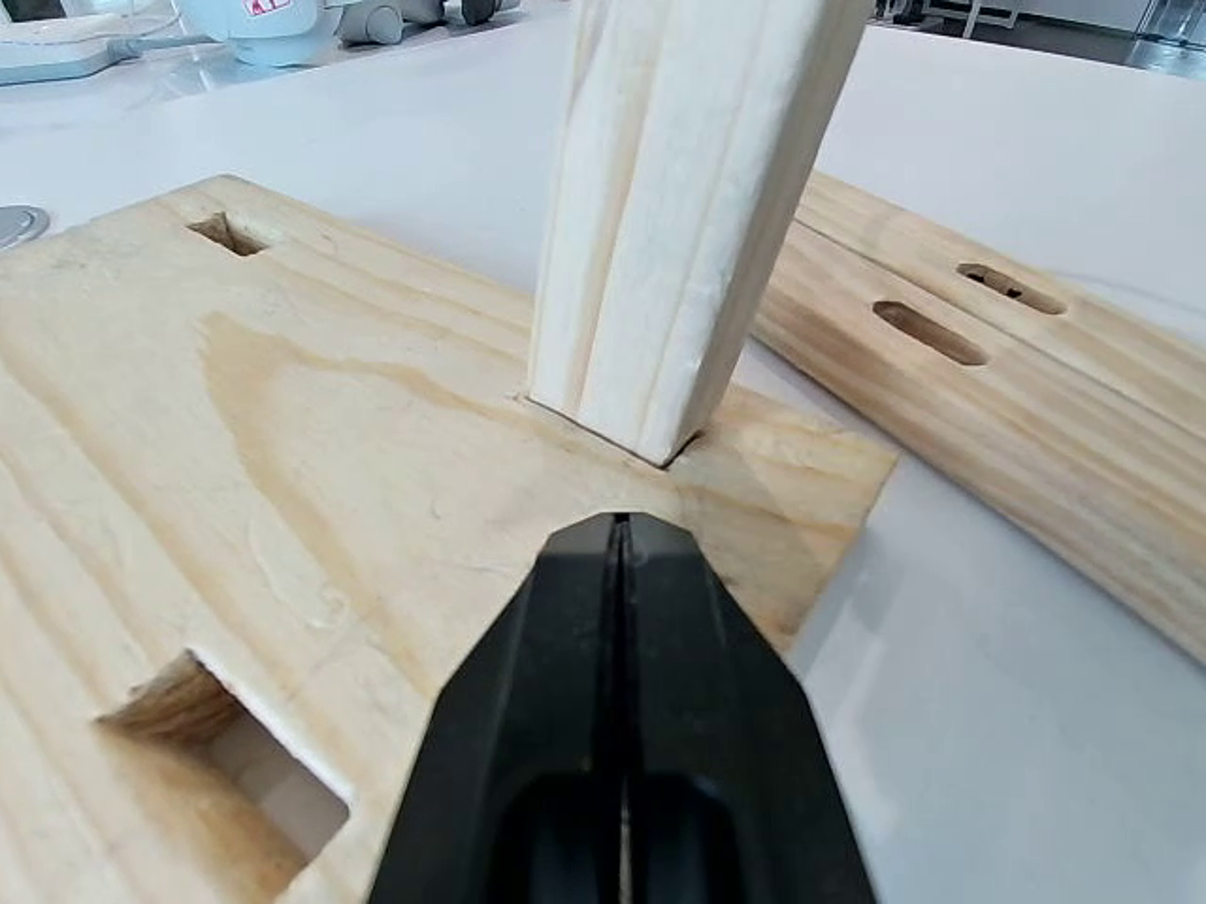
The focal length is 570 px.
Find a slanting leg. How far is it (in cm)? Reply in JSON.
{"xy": [701, 98], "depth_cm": 9.2}
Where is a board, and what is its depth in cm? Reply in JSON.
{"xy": [287, 479], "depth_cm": 11.1}
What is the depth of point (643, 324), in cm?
11.5
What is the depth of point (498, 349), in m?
0.14
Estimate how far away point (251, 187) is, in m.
0.20
